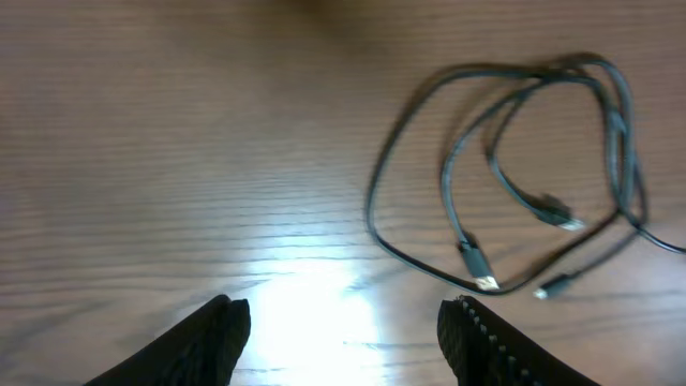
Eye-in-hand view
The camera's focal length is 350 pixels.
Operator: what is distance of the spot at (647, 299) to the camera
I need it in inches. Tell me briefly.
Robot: Maybe 11.8 in.
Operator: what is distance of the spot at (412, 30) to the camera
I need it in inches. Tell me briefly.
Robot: Maybe 8.7 in.
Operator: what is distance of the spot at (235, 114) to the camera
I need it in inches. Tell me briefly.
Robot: Maybe 8.4 in.
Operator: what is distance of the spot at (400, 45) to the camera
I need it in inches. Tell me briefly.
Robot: Maybe 8.7 in.
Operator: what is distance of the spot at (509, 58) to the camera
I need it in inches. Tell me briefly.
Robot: Maybe 9.3 in.
